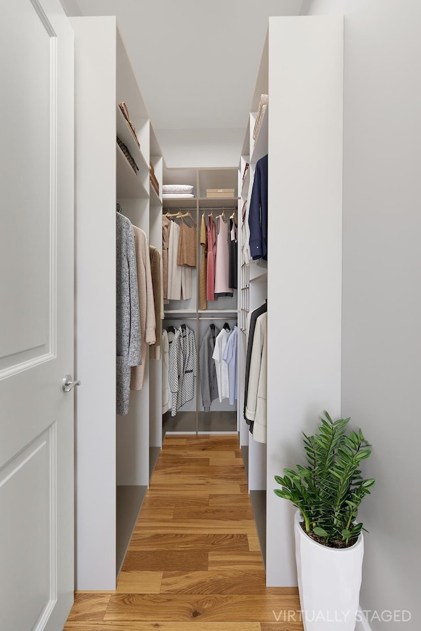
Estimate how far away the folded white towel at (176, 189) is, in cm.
317.4
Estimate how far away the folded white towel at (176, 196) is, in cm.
317.2
